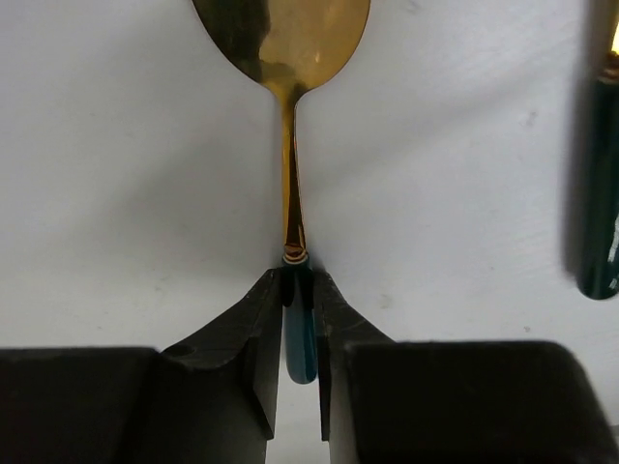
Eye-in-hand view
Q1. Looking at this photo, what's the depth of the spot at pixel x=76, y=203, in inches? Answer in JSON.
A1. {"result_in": 5.3}

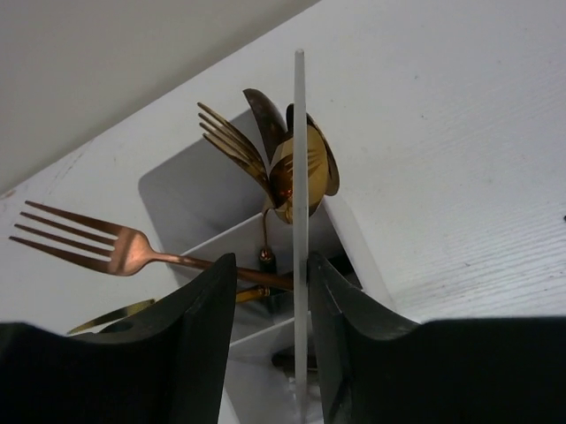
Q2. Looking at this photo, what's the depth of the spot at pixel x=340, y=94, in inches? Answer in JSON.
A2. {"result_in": 12.8}

